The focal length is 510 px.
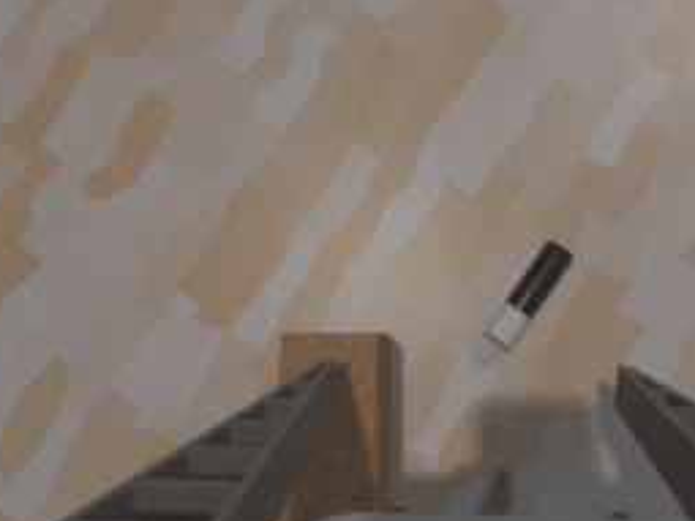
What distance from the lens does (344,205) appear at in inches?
9.74

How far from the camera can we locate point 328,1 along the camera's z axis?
0.872ft

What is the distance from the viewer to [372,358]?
18.7 cm

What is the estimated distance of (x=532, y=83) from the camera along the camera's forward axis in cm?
23.8

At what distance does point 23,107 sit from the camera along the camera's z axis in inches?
11.34

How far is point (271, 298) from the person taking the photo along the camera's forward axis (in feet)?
0.81

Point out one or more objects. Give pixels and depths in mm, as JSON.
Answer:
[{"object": "box", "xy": [347, 432], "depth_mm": 185}, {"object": "battery", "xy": [530, 295], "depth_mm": 209}]

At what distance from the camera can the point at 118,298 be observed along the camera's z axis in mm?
262

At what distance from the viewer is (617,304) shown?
0.21m
